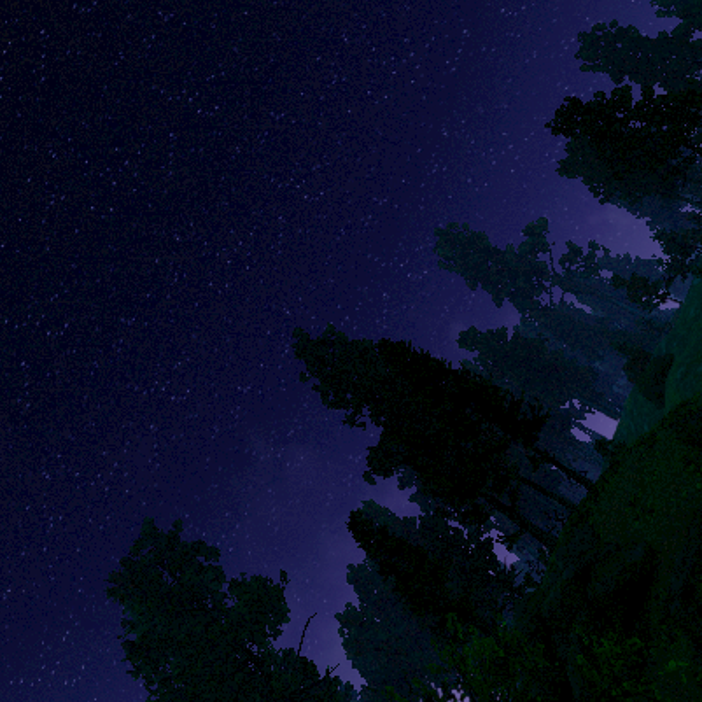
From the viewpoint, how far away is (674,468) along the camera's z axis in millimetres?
25864

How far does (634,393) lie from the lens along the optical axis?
8282 cm

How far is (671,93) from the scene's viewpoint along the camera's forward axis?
4761cm

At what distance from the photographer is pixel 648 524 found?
25.7 meters

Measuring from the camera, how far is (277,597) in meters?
74.3

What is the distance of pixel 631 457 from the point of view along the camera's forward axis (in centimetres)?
2914

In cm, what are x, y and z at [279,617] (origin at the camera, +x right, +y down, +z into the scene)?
(-966, 3431, 7614)

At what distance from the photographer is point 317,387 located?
234 ft

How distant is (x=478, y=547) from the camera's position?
74789 millimetres

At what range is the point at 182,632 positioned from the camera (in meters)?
74.7
